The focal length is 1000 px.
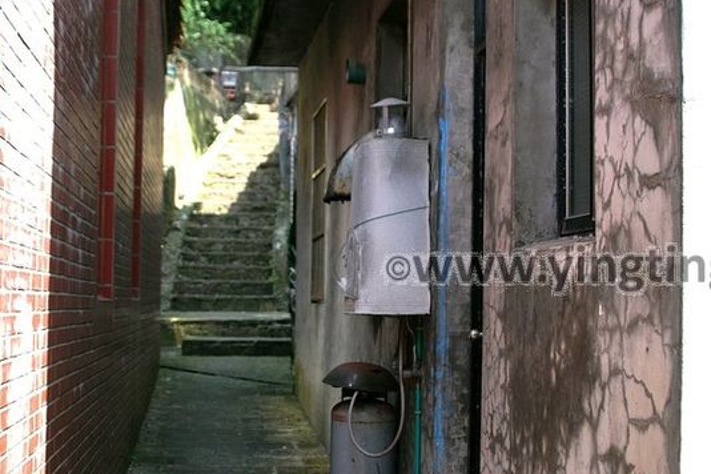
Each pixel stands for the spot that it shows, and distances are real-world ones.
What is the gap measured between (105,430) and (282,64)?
19.3ft

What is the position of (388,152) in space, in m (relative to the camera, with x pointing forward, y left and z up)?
(5.00, -0.16, 0.42)

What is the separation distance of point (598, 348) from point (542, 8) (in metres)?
1.42

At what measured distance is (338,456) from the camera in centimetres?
568

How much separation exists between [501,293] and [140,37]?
5.82 meters

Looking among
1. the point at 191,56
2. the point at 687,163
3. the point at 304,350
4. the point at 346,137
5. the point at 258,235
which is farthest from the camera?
the point at 191,56

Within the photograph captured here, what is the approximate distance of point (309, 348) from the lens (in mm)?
9784

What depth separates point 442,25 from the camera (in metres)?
4.86

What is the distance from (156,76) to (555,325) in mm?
8561

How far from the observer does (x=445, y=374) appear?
483 centimetres

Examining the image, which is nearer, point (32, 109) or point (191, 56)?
point (32, 109)

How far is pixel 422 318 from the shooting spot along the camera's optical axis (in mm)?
5169

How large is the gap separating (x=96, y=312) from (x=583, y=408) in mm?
3266

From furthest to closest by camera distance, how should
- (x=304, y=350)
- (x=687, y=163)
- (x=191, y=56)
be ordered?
(x=191, y=56) → (x=304, y=350) → (x=687, y=163)

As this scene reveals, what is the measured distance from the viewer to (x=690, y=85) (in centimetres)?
252

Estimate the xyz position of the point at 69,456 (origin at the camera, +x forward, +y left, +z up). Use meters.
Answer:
(4.48, 1.31, -1.00)

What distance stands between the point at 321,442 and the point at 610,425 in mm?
6147

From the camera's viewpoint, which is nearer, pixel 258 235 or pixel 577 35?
pixel 577 35

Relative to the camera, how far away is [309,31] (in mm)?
9797

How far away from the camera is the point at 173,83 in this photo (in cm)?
1892

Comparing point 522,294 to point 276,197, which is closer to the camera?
point 522,294

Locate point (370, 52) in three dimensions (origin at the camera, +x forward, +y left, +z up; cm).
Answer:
(681, -10, 124)

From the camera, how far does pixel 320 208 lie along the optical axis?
9460 mm
